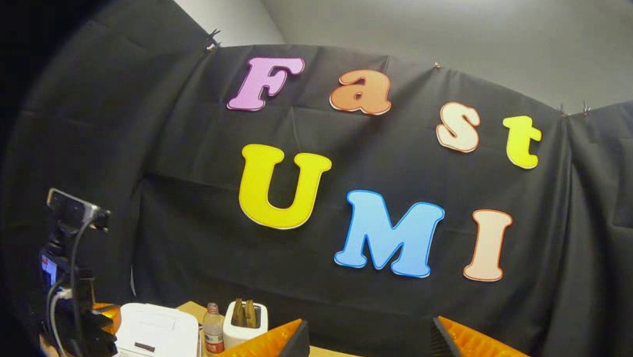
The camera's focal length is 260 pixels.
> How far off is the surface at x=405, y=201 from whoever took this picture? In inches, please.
32.3
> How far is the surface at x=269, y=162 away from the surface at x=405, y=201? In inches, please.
19.8
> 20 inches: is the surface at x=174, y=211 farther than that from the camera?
yes
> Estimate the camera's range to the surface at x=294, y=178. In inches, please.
34.8
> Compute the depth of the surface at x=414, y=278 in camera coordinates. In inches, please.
29.9
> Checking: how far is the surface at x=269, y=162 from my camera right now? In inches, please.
35.4
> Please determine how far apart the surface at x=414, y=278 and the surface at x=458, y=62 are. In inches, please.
99.6
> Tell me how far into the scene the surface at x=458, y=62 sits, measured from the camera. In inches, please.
82.9
